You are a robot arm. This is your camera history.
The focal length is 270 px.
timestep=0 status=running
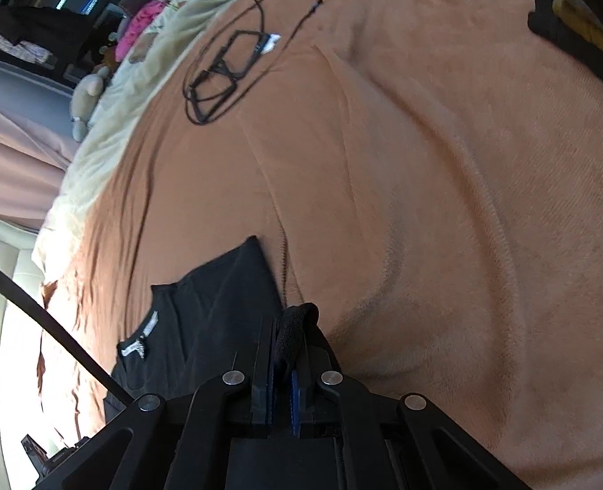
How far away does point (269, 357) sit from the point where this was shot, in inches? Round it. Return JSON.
{"answer_in": 4}
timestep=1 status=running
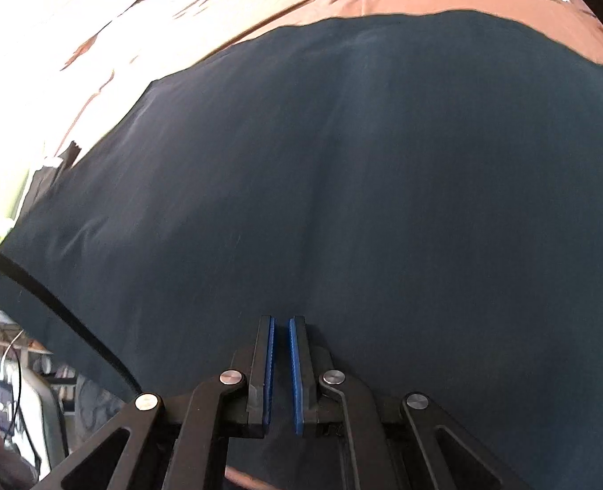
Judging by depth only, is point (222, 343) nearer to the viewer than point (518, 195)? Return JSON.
{"answer": false}
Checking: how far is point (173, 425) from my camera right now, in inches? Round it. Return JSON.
{"answer_in": 2}
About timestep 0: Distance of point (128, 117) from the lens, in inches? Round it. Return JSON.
{"answer_in": 26}
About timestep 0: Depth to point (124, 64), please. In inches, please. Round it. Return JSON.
{"answer_in": 33}
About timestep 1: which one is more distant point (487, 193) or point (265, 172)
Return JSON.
{"answer": "point (265, 172)"}
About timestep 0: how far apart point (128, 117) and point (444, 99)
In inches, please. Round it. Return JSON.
{"answer_in": 33}
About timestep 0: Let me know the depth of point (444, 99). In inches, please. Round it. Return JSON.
{"answer_in": 6}
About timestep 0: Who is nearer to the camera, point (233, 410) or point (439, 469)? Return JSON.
{"answer": "point (439, 469)"}
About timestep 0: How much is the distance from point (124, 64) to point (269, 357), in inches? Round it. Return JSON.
{"answer_in": 52}
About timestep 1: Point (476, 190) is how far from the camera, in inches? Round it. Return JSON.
{"answer_in": 4}
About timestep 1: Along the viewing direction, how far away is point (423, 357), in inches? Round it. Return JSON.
{"answer_in": 4}
